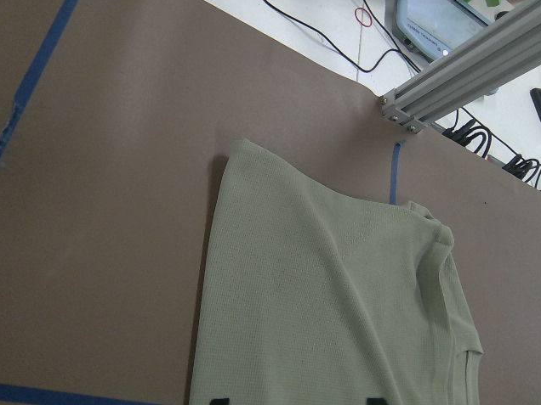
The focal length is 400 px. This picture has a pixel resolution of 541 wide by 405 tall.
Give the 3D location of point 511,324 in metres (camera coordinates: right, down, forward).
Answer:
(0.329, 0.167, 0.537)

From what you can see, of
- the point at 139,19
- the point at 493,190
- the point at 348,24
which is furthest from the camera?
the point at 348,24

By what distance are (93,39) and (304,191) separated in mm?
247

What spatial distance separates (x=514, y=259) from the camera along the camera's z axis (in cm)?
58.4

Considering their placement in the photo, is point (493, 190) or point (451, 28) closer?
point (493, 190)

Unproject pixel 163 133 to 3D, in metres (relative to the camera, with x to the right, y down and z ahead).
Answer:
(-0.098, -0.063, 0.363)

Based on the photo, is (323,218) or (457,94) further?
(457,94)

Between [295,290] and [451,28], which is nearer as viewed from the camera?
[295,290]

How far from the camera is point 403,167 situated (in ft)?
1.696

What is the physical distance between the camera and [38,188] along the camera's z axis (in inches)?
11.76

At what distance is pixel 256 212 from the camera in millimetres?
387

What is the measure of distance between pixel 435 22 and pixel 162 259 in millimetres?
784

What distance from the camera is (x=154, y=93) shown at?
1.212ft

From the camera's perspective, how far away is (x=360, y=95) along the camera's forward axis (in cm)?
51.2

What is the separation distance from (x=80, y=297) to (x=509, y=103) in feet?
3.238

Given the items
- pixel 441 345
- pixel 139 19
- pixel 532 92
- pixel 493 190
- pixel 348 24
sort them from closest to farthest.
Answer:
pixel 139 19, pixel 441 345, pixel 493 190, pixel 348 24, pixel 532 92

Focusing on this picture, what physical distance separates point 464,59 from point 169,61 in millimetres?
304

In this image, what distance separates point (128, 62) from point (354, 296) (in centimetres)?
31.9

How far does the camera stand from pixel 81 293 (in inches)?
11.53

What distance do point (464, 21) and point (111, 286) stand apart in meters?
0.925

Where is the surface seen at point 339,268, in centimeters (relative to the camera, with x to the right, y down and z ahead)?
(7.2, 6.9, 41.3)

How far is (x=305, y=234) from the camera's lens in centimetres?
40.9

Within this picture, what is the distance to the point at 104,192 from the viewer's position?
32.2 cm
